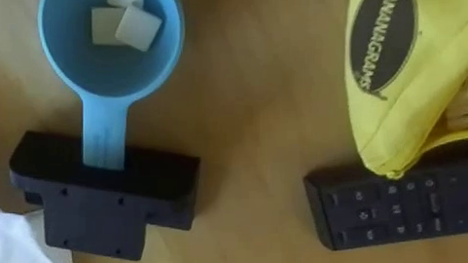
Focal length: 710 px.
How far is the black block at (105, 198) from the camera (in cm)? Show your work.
Actual span ≈ 9.6 cm
Edges: (14, 183), (193, 214)
Span in the image = √((193 - 14)² + (214 - 183)²) = 182 px
Distance from the camera = focal length · actual span / span in the image = 710 · 9.6 / 182 = 37.5 cm
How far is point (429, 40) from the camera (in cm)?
30.7
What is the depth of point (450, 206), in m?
0.36
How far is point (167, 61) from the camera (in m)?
0.34
